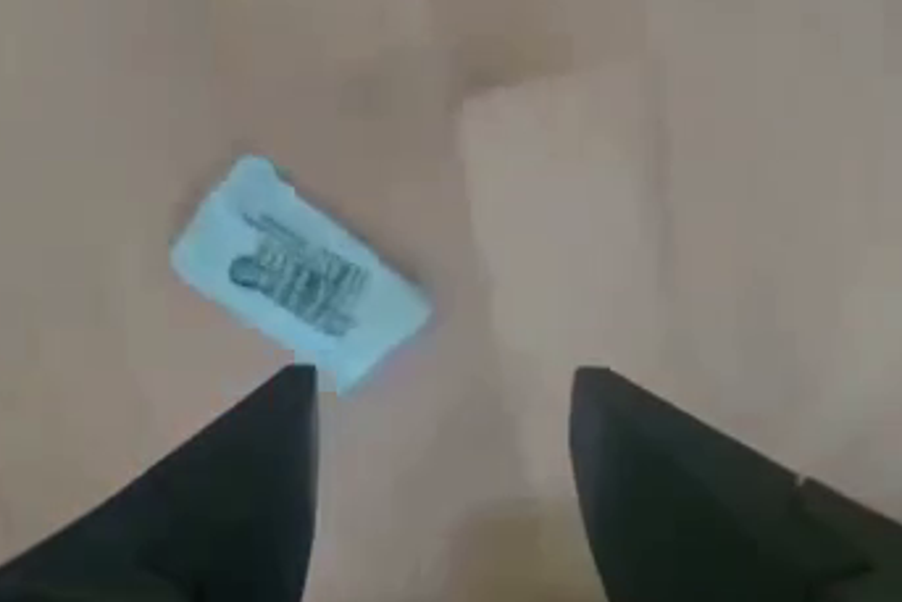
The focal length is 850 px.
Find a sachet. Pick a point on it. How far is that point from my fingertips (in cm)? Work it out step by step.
Where the fingertips would meet: at (458, 400), depth: about 10.9 cm
Sachet: at (301, 295), depth: about 20.4 cm
Ahead = object depth - fingertip depth = 20.4 - 10.9 = 9.5 cm
Right of the fingertips: about -2.8 cm
Down from the fingertips: about -0.9 cm
Straight-line distance = sqrt(ahead^2 + right^2 + down^2) = sqrt(9.5^2 + (-2.8)^2 + (-0.9)^2) = 9.9 cm
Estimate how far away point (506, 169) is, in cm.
19.6
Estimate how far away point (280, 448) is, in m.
0.078
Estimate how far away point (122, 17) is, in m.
0.179
